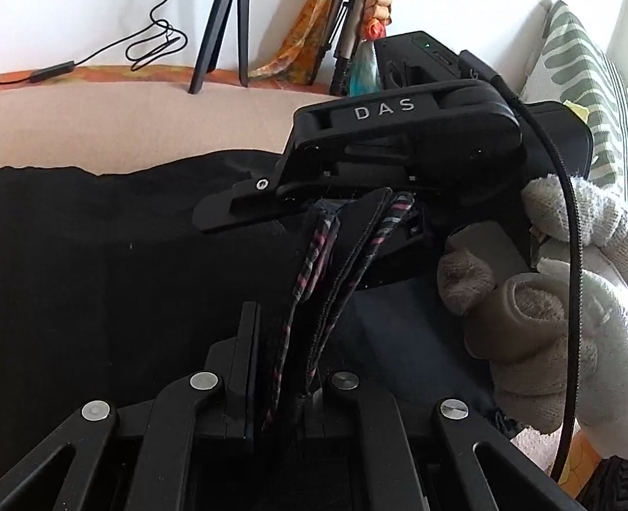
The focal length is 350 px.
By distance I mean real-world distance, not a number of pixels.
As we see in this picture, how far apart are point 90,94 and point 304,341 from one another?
374 mm

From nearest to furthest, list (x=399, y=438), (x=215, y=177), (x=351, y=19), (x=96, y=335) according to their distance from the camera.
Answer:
(x=399, y=438) → (x=96, y=335) → (x=215, y=177) → (x=351, y=19)

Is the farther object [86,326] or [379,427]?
[86,326]

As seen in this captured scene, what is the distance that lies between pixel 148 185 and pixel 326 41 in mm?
377

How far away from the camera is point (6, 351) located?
0.109 m

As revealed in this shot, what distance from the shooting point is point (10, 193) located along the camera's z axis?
168 mm

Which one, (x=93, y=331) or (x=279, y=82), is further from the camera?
(x=279, y=82)

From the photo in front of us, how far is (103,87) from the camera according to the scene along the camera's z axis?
0.316 m

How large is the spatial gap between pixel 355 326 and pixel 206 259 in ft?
0.284

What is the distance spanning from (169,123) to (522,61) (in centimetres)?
77.5

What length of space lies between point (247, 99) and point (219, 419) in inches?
15.05

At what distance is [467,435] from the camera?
6.4 cm

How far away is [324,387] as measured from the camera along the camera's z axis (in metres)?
0.085

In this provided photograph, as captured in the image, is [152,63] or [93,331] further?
[152,63]

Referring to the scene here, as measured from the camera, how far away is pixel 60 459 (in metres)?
0.050

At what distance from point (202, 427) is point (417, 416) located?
4.9cm

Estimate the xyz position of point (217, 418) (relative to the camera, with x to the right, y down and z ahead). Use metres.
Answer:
(-0.021, 0.037, 0.072)

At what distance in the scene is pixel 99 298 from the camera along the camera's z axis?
15.0 centimetres

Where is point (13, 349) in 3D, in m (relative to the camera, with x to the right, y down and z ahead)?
(-0.133, 0.048, 0.112)

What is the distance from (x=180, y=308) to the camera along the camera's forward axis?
16.2 centimetres

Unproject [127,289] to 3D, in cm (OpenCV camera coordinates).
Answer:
(-9.2, 1.9, 15.9)

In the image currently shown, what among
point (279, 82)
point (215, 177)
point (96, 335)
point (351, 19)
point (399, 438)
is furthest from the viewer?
point (279, 82)

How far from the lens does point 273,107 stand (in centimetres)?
38.3
